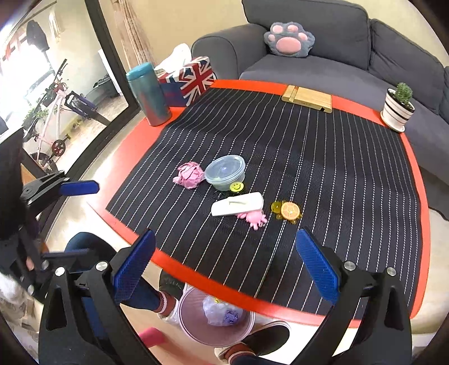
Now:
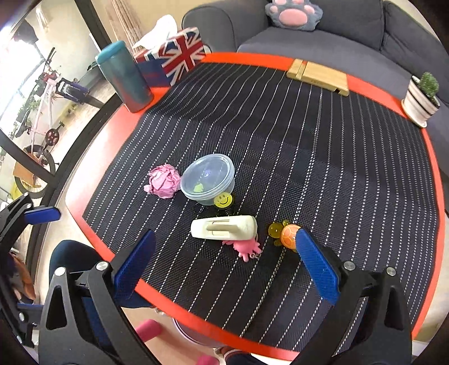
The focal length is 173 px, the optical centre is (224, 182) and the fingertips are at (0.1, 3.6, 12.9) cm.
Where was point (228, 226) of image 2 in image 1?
[241, 204]
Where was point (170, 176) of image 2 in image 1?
[196, 170]
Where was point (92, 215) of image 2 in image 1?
[117, 205]
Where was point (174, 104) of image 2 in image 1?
[191, 121]
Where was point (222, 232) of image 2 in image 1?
[237, 209]
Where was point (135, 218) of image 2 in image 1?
[162, 206]
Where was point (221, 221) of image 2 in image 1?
[236, 201]
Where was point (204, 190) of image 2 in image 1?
[222, 178]
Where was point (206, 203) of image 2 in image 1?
[224, 188]
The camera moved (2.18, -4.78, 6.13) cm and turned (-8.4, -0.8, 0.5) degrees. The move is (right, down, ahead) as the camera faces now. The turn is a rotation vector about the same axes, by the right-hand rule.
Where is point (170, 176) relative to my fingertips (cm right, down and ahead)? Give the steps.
Match in image 1: (196, 170)
Lens distortion: small
Without the rotation = (196, 170) rotated by (8.4, 0.8, -0.5) degrees = (198, 144)
Disparity in y = 144 - 176 = -32 px
Pixels from centre = 144 - 182 = -38 px
Depth = (focal length × move down - pixels from centre × move ahead) / disparity = (173 × (-4.78) - (-38) × 6.13) / (-32) = (-826.94 - (-232.94)) / (-32) = -594 / (-32) = 18.6 cm
Right of the camera ≈ -6.0 cm
Down from the camera ≈ -0.6 cm
Offset = (right, down, depth) - fingertips = (-6.0, -0.6, 18.6) - (0.1, 3.6, 12.9) = (-6.1, -4.2, 5.7) cm
Between the fingers? no
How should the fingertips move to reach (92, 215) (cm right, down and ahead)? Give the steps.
Match in image 1: (117, 205)
Lens distortion: too large to triangulate
Depth ≈ 21.9 cm
Right of the camera ≈ -21.5 cm
Down from the camera ≈ 5.4 cm
Offset = (right, down, depth) - fingertips = (-21.5, 5.4, 21.9) - (0.1, 3.6, 12.9) = (-21.6, 1.8, 9.0) cm
Between the fingers? no
